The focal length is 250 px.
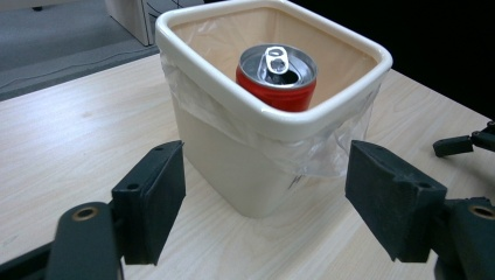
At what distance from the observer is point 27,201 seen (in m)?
0.24

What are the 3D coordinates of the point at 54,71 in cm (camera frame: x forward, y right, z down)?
(132.6, -102.1, -36.2)

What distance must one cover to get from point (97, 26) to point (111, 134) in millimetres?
1776

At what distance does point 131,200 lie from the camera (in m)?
0.07

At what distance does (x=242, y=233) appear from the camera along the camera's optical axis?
248 millimetres

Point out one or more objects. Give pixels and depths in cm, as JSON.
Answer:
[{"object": "red soda can", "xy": [278, 79], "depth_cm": 16.5}]

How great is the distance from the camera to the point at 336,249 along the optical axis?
250 mm

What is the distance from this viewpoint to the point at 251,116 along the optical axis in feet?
0.50

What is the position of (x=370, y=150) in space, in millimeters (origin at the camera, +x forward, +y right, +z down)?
(90, 44, 3)

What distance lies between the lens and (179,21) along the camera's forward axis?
214 millimetres

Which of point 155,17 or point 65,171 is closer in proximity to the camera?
point 65,171

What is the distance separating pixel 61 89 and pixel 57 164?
13.7cm

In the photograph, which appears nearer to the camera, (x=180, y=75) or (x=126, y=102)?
(x=180, y=75)

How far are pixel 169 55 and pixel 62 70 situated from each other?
1516mm

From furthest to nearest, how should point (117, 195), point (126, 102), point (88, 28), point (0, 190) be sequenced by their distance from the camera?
1. point (88, 28)
2. point (126, 102)
3. point (0, 190)
4. point (117, 195)

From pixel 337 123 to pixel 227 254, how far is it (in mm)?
154

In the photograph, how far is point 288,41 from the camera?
0.29 metres

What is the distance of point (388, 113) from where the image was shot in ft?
1.33
